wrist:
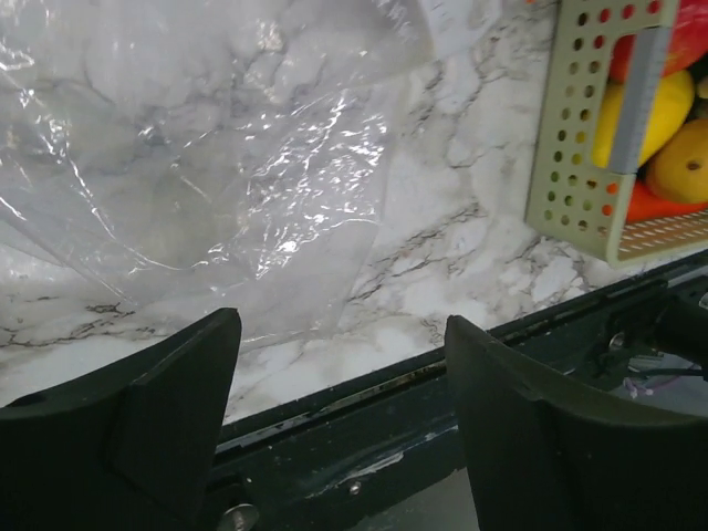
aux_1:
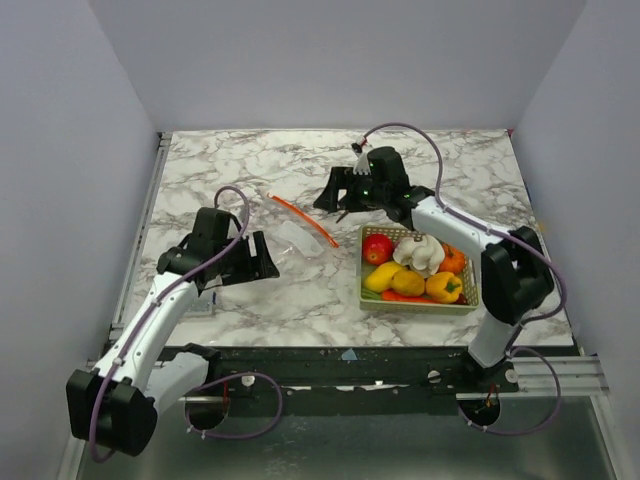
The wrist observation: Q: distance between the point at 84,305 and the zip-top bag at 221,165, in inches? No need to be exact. 4 inches
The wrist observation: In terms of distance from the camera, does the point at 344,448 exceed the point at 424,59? yes
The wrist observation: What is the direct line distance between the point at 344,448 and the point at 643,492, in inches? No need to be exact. 13 inches
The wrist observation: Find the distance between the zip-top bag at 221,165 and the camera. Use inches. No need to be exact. 9 inches
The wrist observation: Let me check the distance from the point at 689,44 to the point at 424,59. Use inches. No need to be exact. 6 inches
